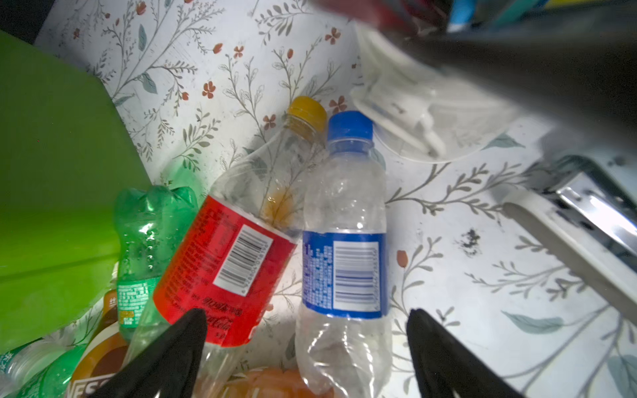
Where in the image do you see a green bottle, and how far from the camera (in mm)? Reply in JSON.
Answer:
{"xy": [148, 234], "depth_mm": 173}

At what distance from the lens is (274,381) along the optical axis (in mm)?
153

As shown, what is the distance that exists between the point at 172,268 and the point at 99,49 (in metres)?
0.326

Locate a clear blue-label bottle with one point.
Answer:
(344, 241)

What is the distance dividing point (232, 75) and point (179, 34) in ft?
0.288

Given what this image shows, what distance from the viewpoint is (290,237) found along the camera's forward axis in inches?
5.71

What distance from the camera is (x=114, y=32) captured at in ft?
0.913

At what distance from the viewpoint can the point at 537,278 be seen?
0.134 meters

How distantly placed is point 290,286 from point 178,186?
151 millimetres

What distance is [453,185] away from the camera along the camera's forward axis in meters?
0.151

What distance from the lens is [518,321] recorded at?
0.448 ft

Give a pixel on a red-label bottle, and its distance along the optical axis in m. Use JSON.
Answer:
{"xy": [227, 262], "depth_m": 0.126}

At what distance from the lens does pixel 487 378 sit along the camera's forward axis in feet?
0.197

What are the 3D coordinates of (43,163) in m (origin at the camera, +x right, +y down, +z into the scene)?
(-0.200, -0.022, 0.169)

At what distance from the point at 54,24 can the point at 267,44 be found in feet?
1.221

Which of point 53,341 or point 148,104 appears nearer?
point 148,104

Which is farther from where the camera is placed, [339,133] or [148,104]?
[148,104]

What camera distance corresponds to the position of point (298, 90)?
192 mm

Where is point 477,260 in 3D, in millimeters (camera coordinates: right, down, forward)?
(111, 40, 145)

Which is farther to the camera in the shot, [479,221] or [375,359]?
[479,221]
